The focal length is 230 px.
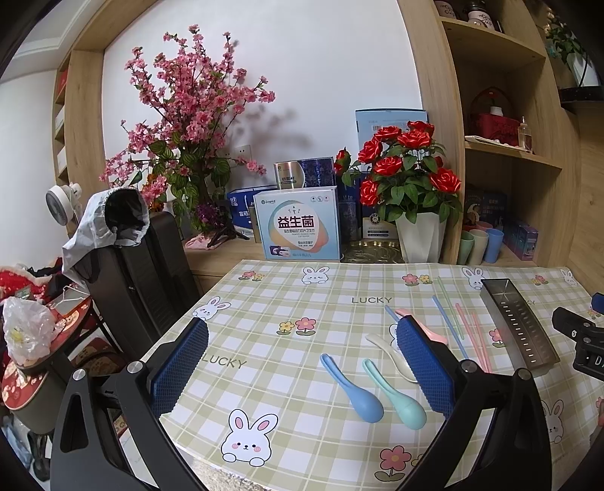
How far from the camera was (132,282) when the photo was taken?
0.57 meters

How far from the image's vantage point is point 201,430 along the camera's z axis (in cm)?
24.3

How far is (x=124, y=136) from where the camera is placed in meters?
1.23

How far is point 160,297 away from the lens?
0.67 metres

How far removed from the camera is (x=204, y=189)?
3.302 feet

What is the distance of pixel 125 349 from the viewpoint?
2.491ft

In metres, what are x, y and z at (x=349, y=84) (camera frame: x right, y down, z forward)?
(0.198, -0.666, 0.742)

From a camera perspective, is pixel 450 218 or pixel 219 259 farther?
pixel 219 259

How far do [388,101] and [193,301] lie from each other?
43.35 inches

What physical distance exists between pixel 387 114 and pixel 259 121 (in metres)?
0.56

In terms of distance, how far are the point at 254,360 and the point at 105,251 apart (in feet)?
1.82

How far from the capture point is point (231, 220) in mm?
1062

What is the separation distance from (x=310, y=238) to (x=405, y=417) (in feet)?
1.98

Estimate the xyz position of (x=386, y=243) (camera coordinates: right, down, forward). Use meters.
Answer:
(0.322, -0.028, 0.822)

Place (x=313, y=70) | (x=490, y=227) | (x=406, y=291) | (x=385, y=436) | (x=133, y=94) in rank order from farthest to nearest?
(x=133, y=94) → (x=313, y=70) → (x=490, y=227) → (x=406, y=291) → (x=385, y=436)

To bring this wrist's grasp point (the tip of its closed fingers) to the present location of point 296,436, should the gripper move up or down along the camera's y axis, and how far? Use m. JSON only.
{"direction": "down", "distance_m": 0.215}

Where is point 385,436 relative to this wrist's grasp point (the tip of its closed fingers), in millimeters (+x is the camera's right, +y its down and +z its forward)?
(113, 211, 89)

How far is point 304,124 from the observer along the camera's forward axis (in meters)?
0.87

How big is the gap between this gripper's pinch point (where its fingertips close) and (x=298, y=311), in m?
0.39

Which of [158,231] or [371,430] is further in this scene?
[158,231]

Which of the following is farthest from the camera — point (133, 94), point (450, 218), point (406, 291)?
point (133, 94)

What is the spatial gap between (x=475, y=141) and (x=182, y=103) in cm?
93.7

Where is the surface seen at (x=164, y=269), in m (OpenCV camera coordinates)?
(-0.462, 0.063, 0.694)

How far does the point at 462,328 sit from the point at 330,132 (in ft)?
2.73

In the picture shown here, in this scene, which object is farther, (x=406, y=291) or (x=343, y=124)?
(x=343, y=124)

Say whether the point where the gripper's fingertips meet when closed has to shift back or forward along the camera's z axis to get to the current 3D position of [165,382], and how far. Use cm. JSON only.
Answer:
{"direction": "back", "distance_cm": 6.4}

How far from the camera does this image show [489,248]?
57.6 centimetres
